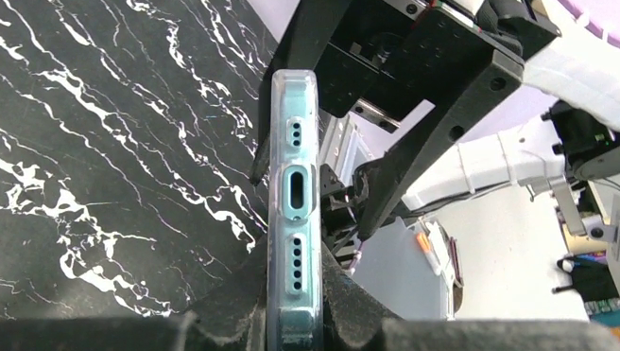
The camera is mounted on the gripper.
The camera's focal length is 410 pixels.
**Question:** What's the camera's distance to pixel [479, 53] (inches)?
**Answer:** 8.6 in.

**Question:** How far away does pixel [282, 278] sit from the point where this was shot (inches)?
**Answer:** 3.3 in.

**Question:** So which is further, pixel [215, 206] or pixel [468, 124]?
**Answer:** Pixel [215, 206].

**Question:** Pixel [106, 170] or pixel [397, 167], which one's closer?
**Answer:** Pixel [397, 167].

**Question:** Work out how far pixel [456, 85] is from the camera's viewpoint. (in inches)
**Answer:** 9.1 in.

